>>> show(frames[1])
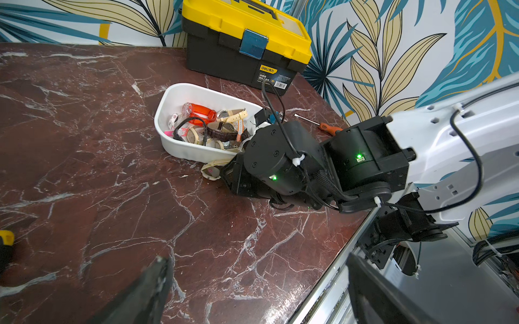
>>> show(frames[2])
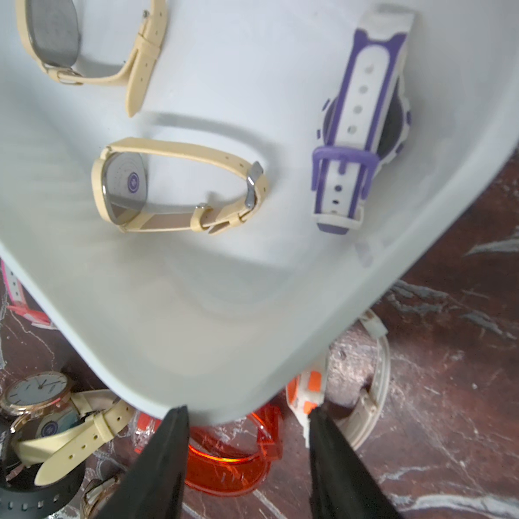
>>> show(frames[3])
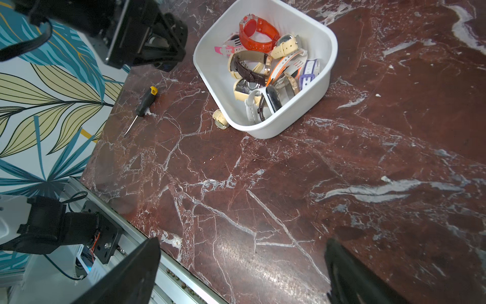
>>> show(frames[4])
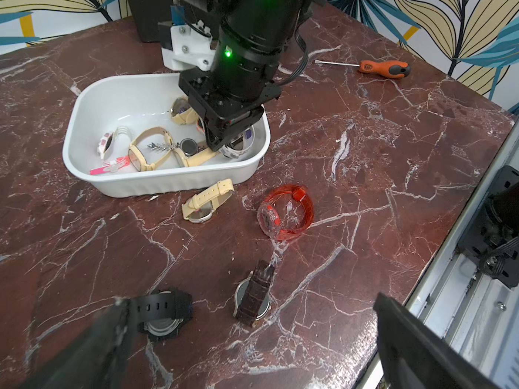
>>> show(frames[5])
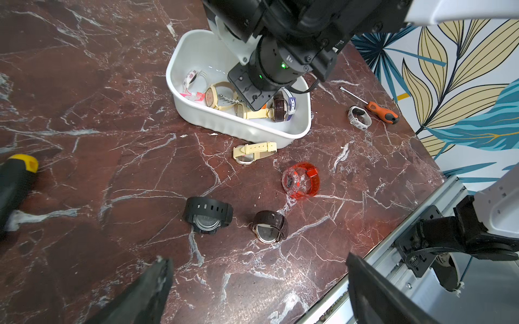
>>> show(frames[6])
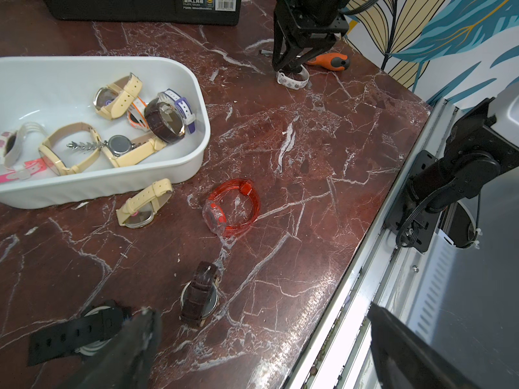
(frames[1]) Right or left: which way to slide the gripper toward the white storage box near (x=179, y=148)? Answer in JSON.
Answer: {"answer": "left"}
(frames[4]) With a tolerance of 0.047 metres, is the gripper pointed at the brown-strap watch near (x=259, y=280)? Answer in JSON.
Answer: {"answer": false}
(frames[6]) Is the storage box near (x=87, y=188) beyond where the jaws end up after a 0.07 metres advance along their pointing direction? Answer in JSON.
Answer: {"answer": true}
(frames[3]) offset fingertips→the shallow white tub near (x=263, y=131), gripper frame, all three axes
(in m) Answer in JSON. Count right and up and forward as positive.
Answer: {"right_m": 0.031, "up_m": 0.005, "forward_m": 0.154}
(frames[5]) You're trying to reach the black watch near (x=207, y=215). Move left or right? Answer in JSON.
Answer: {"answer": "left"}
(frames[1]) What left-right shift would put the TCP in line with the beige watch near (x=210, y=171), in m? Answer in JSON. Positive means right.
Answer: {"right_m": -0.100}
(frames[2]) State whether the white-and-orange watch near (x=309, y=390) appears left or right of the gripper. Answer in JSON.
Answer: {"answer": "right"}
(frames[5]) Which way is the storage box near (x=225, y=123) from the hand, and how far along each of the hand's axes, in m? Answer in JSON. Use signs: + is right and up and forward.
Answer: {"right_m": -0.054, "up_m": 0.007, "forward_m": 0.223}
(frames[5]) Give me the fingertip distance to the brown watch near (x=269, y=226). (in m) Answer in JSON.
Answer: {"answer_m": 0.173}
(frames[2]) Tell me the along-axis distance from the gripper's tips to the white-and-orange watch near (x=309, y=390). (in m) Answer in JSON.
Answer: {"answer_m": 0.018}
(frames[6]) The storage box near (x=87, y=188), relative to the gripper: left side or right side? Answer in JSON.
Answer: {"answer": "left"}
